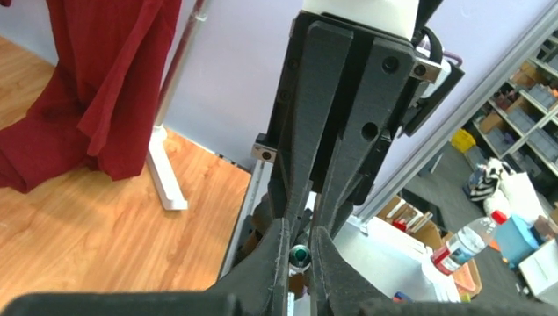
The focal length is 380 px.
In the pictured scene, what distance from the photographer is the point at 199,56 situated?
78.9cm

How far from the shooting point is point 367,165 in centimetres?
21.4

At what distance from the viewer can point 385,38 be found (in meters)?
0.18

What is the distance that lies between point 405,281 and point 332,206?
744 millimetres

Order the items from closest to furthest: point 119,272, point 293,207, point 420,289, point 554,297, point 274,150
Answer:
point 293,207 < point 274,150 < point 119,272 < point 420,289 < point 554,297

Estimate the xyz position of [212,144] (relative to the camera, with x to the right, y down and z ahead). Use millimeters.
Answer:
(-152, -30, 889)

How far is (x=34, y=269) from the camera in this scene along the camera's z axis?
446 millimetres

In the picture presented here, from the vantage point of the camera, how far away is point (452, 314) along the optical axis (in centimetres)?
3.2

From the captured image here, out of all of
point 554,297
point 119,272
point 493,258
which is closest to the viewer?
point 119,272

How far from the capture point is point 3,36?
0.74 m

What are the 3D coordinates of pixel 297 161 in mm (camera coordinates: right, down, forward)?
(9, 2, 180)

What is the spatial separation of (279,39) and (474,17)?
359mm

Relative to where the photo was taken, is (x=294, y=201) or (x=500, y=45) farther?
(x=500, y=45)

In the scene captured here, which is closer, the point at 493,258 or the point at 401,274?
the point at 401,274

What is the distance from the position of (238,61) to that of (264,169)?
23.1 centimetres

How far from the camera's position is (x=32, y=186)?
51.8 cm

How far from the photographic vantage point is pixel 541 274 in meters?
2.88

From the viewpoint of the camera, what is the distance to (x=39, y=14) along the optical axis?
28.51 inches

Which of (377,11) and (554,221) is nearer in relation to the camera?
(377,11)

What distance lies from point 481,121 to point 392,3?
565.6 cm

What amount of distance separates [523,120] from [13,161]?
524.8 centimetres

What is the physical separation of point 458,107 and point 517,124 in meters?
4.62

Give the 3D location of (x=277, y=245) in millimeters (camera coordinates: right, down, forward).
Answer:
(0, 25, 109)
